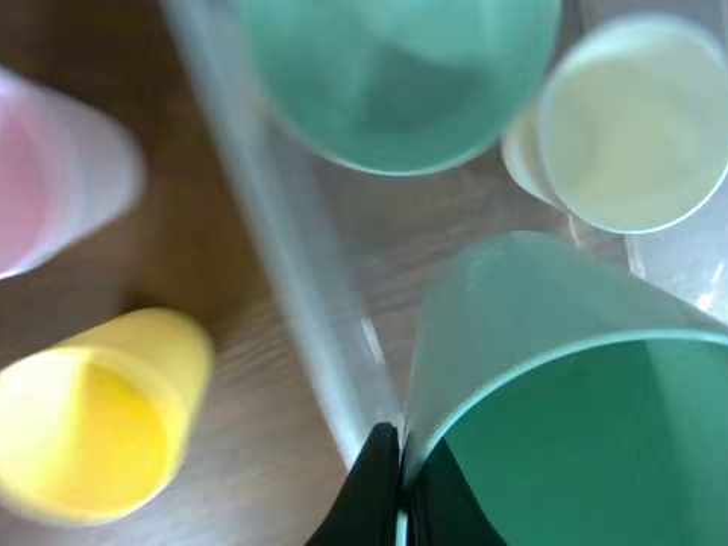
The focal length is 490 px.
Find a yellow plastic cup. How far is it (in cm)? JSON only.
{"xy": [84, 425], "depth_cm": 22.4}
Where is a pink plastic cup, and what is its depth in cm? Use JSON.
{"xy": [0, 169], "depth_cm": 19.6}
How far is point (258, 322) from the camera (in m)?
0.278
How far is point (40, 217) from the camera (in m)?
0.195
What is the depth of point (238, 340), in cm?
27.9
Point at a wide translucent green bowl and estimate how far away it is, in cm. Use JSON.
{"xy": [396, 76], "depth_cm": 23.9}
